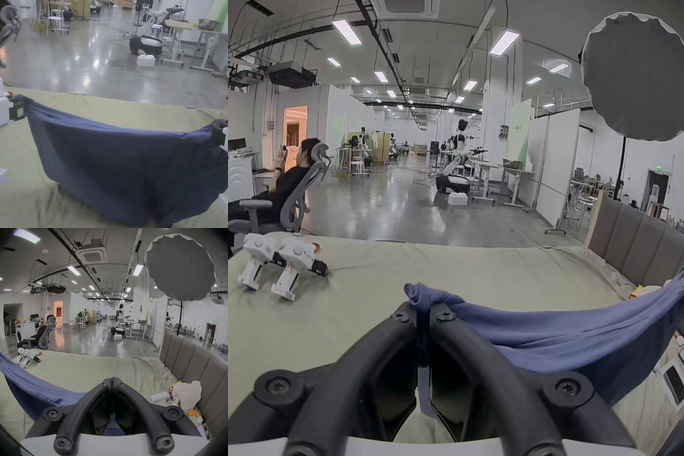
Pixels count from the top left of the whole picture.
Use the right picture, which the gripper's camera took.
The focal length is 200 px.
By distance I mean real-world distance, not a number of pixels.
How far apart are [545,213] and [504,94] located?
410.3 centimetres

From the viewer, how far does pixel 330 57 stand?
4103 mm

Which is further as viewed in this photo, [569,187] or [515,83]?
[515,83]

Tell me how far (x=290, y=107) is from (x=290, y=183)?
646.9 cm

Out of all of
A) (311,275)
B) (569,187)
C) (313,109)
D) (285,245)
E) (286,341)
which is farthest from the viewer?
(313,109)

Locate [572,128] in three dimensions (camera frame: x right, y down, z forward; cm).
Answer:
(168.0, -133.2, 234.4)

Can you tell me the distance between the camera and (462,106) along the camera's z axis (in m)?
6.460

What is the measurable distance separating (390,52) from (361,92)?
6.070 ft

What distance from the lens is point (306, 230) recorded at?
1919mm

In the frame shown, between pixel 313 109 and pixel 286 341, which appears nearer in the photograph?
pixel 286 341

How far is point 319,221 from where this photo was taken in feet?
7.180

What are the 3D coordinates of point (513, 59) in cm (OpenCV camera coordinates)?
(195.3, -500.6, 464.8)

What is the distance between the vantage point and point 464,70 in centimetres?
560.3

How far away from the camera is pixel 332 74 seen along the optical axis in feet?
15.571

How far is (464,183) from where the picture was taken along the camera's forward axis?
3.914 meters

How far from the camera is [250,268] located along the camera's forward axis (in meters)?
0.453

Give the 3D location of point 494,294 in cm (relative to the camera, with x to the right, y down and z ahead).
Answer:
(14.3, 24.4, 72.3)

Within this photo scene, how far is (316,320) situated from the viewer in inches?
17.83

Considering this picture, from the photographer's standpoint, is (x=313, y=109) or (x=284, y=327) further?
(x=313, y=109)

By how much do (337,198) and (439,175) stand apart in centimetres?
207.1

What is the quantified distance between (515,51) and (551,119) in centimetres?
382.5

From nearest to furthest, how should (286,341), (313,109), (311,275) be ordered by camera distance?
(286,341), (311,275), (313,109)

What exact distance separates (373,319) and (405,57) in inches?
310.32
